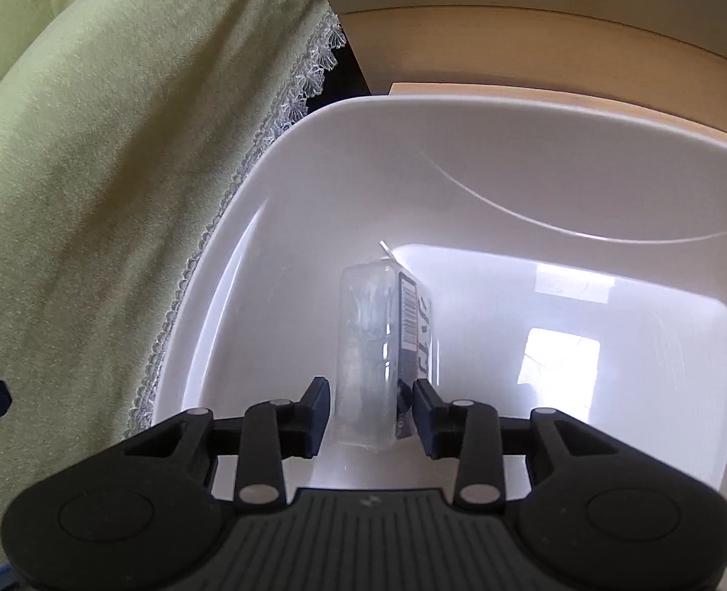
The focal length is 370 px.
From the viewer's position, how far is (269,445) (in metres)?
0.074

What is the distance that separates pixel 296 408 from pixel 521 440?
61 millimetres

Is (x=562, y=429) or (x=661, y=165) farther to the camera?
(x=661, y=165)

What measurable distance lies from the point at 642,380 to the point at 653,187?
10.6 cm

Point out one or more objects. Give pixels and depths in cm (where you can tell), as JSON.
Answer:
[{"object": "clear plastic box", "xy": [373, 355]}, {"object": "white bin", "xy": [479, 138], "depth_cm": 13.3}]

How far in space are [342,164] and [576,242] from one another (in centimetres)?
12.1

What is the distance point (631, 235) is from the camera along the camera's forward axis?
14.6 cm

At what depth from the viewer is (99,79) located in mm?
193

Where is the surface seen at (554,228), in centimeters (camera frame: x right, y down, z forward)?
(9.3, -3.3, 16.7)

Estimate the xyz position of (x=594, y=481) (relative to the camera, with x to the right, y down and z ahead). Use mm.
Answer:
(42, 34, 54)

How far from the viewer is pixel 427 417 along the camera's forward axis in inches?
4.06

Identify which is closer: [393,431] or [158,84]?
[393,431]

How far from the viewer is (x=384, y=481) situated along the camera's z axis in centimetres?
18.1

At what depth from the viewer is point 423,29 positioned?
227 mm

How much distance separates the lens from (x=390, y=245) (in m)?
0.213

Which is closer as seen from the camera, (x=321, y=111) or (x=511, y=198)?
(x=321, y=111)

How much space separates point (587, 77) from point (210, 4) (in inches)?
12.95

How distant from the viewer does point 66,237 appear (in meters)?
0.207
